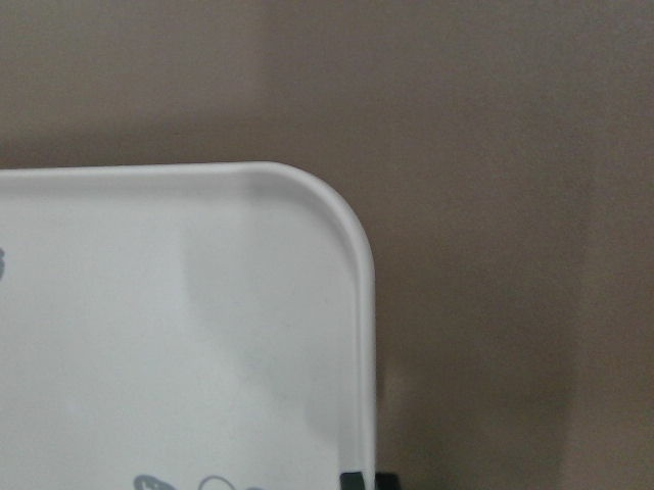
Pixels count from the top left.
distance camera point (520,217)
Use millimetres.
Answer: 168 mm or so.
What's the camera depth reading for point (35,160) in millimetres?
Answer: Its depth is about 247 mm.
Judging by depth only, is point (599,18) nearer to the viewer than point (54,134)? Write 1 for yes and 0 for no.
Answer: 1
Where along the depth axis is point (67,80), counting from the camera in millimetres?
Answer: 233 mm or so.
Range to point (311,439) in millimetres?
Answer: The camera is 191 mm from point (311,439).
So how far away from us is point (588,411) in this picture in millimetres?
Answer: The depth is 169 mm.
